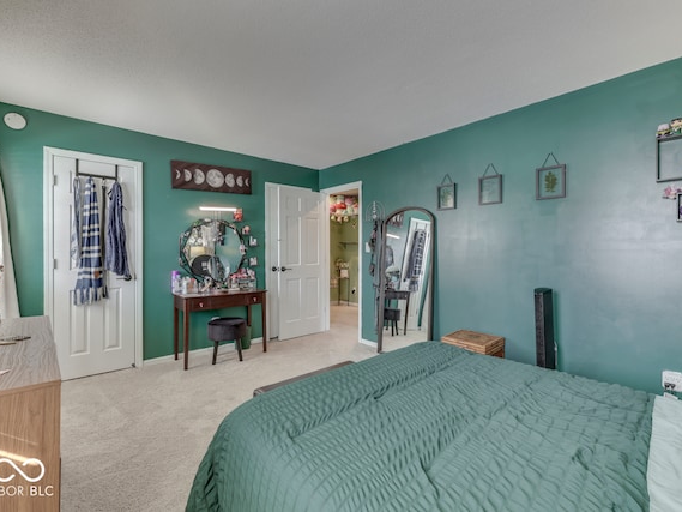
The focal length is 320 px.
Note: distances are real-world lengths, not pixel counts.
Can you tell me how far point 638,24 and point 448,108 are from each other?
128 cm

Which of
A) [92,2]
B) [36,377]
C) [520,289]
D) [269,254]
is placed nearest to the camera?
[36,377]

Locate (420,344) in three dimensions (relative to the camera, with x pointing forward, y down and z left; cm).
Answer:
(211, 58, -52)

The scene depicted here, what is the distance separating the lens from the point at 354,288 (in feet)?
24.3

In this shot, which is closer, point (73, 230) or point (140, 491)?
point (140, 491)

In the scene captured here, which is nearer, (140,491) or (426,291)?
(140,491)

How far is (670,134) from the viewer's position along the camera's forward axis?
6.76 feet

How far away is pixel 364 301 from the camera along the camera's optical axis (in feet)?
14.1

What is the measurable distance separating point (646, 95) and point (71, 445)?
14.6 feet

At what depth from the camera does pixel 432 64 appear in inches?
84.9

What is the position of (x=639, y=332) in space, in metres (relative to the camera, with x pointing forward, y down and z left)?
(2.20, 0.54, -2.09)

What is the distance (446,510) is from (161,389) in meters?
2.91

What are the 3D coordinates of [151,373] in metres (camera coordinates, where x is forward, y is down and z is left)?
(3.30, 1.18, 1.90)

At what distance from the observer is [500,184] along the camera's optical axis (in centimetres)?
293

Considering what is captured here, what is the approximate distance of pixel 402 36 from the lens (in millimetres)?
1880

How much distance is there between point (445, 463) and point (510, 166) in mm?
2675

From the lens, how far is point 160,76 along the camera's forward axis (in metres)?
2.33

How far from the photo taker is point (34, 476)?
110 centimetres

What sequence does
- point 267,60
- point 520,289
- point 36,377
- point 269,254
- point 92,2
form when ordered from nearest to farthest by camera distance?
1. point 36,377
2. point 92,2
3. point 267,60
4. point 520,289
5. point 269,254

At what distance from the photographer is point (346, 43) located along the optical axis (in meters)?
1.95

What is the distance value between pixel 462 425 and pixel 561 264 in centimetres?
199

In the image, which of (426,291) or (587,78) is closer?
(587,78)

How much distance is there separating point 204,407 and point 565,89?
377 centimetres
